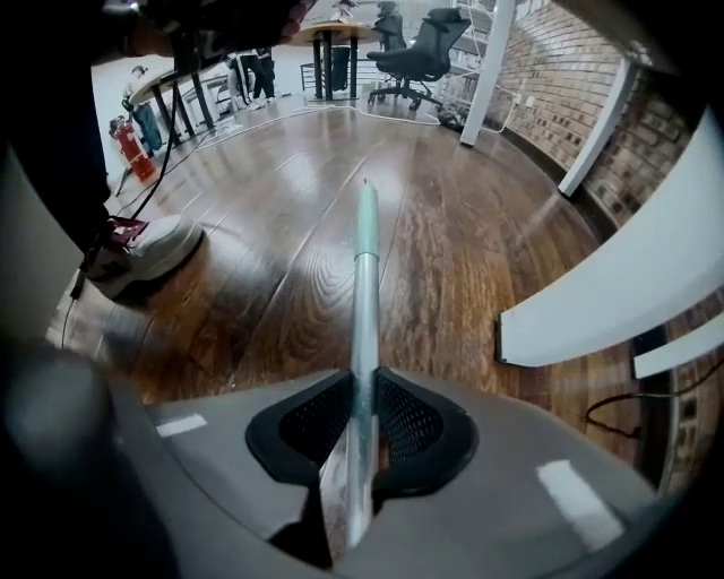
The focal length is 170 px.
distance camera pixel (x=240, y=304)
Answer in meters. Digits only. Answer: 0.156
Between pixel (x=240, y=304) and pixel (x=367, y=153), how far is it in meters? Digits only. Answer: 0.405
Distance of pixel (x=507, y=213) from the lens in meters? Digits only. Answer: 0.261
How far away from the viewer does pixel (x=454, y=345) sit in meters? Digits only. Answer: 0.144
